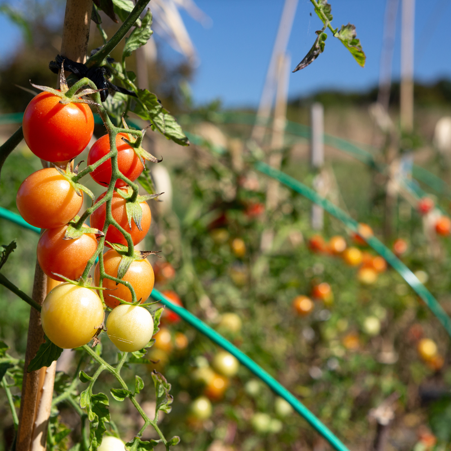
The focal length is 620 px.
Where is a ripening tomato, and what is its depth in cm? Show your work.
Position in the image: (57, 127)
Edges: (23, 117), (90, 138)
Apparent size = sqrt((90 - 23)^2 + (138 - 117)^2) = 70 px
Physical size: about 2.9 cm
Depth = focal length * physical size / apparent size = 620 * 2.9 / 70 = 25.7 cm
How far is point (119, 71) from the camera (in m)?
0.312
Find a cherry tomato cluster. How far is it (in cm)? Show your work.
Position in the image: (82, 239)
Edges: (63, 83), (120, 349)
Apparent size = sqrt((120 - 63)^2 + (349 - 83)^2) = 272 px
Physical size: about 11.4 cm
Depth = focal length * physical size / apparent size = 620 * 11.4 / 272 = 26.0 cm
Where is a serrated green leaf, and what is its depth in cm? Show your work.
Position in the image: (159, 117)
Edges: (137, 92), (186, 145)
Apparent size = sqrt((186 - 137)^2 + (145 - 92)^2) = 72 px
Physical size: about 3.5 cm
Depth = focal length * physical size / apparent size = 620 * 3.5 / 72 = 30.1 cm
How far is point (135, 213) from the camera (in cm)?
26.2
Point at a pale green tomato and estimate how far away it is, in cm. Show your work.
Position in the image: (71, 315)
Edges: (61, 347), (80, 286)
Apparent size = sqrt((80 - 61)^2 + (347 - 286)^2) = 64 px
Physical size: about 2.6 cm
Depth = focal length * physical size / apparent size = 620 * 2.6 / 64 = 25.2 cm
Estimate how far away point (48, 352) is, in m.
0.271
